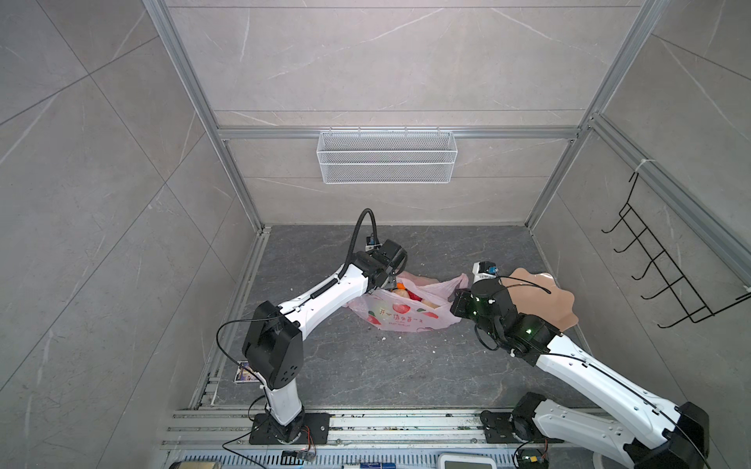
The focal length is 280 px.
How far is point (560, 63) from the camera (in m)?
0.797
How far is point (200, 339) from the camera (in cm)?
89.0
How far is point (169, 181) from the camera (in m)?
0.747
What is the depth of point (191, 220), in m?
0.842
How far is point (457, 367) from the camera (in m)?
0.852
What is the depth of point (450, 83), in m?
0.847
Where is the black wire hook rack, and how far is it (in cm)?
(697, 310), 59.3 cm
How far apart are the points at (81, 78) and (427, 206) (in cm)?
100.5
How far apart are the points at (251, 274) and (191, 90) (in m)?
0.619
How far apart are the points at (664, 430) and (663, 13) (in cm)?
92.3
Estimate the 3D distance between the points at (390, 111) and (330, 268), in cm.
58.3
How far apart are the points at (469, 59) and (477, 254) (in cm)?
66.3
